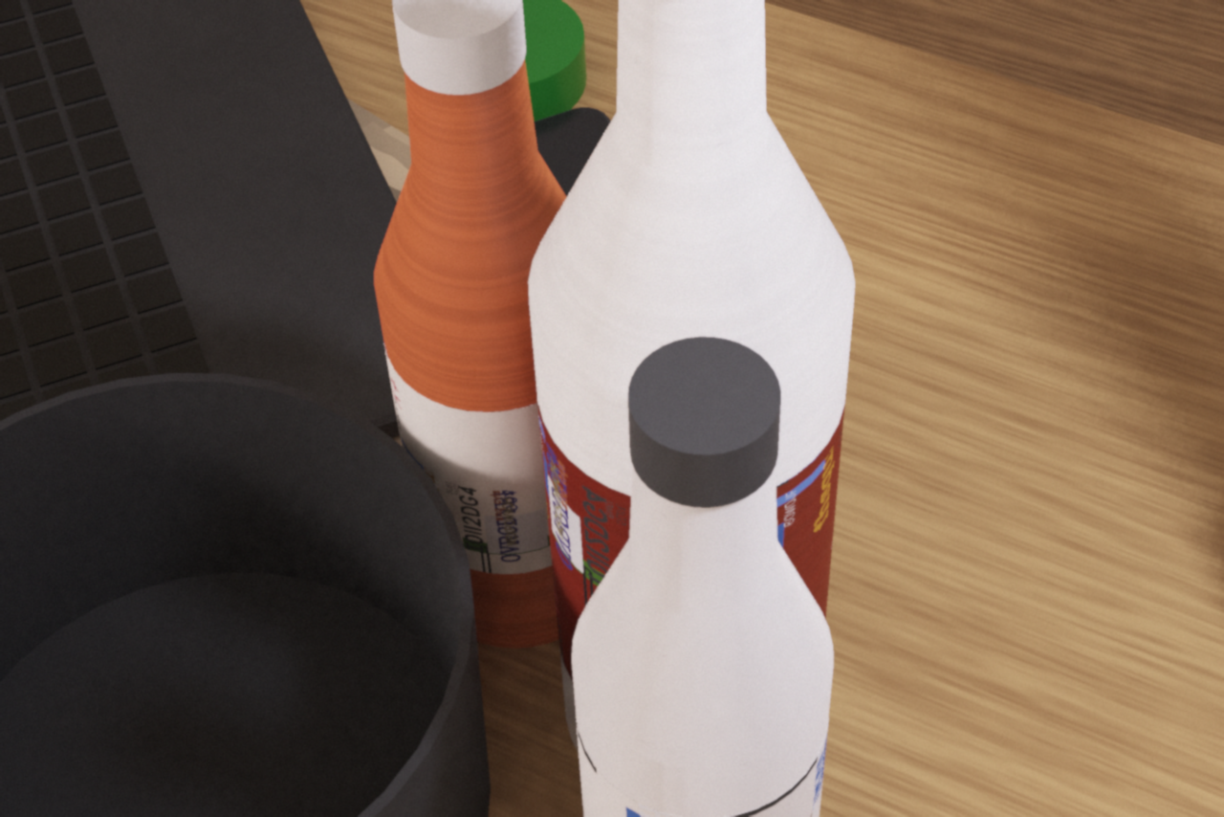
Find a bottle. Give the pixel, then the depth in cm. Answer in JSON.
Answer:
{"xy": [702, 610], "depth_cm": 44.2}

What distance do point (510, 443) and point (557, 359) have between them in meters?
0.10

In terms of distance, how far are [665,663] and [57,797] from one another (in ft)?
0.81

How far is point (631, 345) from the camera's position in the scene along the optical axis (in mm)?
464

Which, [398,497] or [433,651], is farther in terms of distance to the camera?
[433,651]

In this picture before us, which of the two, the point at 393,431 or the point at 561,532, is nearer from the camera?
the point at 561,532

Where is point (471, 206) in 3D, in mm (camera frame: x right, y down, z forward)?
(-34, -50, 519)

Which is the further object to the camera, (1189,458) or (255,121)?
(255,121)

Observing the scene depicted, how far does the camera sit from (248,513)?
641 millimetres

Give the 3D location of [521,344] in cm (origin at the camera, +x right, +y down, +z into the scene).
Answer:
(-2.3, -1.6, 54.2)

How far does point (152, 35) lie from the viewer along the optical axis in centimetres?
81.6

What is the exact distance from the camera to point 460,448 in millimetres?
573

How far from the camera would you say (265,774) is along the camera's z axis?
618 mm

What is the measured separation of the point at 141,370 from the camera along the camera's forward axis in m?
0.71

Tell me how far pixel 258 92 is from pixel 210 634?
0.779 feet

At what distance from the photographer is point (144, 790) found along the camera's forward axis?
0.62m

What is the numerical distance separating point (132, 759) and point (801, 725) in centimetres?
24.2

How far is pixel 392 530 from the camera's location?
611 millimetres
